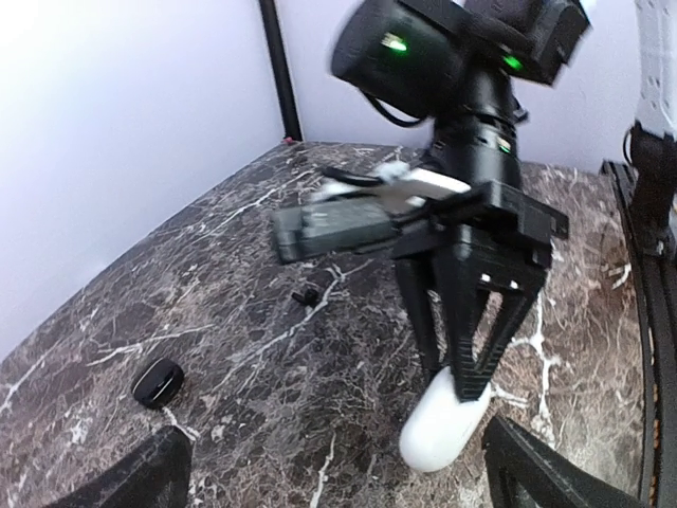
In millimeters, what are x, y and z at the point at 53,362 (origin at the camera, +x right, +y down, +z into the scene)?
(-350, 135, 354)

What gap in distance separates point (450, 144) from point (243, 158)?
0.66m

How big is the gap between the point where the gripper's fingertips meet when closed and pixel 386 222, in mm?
101

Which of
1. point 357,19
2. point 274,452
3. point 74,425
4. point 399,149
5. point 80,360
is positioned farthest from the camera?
point 399,149

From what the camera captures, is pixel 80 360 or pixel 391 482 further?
pixel 80 360

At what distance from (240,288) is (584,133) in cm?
66.4

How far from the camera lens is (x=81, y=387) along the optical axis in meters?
0.32

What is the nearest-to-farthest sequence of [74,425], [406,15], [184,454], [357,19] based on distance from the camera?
[184,454] → [406,15] → [357,19] → [74,425]

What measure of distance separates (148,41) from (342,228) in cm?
60.4

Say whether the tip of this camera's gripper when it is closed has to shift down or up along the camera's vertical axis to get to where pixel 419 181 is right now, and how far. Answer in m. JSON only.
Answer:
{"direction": "up", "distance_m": 0.089}

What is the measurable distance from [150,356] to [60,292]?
27.1 centimetres

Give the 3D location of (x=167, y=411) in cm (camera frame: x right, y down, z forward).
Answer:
(-14.9, 14.3, 29.0)

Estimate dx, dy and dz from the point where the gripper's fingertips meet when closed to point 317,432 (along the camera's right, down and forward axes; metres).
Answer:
(-0.012, 0.084, 0.168)

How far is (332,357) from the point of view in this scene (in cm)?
31.9

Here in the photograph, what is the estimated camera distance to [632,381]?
0.740 ft

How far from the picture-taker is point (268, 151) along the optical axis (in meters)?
0.80

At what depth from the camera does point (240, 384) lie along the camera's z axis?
308 millimetres

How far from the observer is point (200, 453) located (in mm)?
253

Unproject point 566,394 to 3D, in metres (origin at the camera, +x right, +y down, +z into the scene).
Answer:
(0.193, 0.113, 0.238)

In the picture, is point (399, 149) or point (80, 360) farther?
point (399, 149)

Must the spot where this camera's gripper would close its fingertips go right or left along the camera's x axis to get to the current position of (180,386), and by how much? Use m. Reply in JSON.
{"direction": "left", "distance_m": 0.144}

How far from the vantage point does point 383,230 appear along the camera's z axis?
162 millimetres

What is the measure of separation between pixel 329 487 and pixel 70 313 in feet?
1.42

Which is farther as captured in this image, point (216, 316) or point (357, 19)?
point (216, 316)

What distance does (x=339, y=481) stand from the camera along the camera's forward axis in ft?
0.74

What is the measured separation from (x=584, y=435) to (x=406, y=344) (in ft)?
0.58

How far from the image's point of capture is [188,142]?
0.65 m
